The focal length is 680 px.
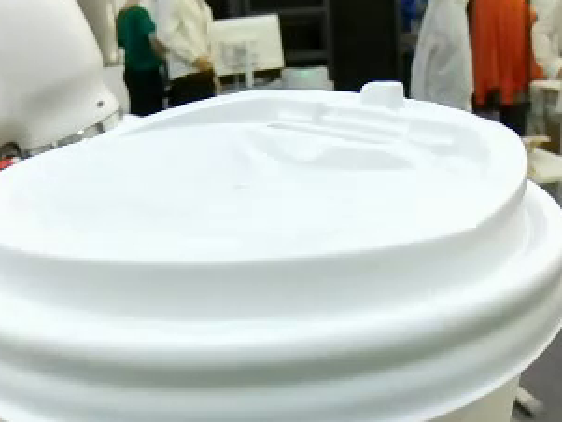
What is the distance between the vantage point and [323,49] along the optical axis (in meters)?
6.782

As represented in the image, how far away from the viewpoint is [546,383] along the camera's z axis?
2423 millimetres

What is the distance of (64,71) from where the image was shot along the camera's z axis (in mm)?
483

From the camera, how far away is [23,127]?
48.1cm

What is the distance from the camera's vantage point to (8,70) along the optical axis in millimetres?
462
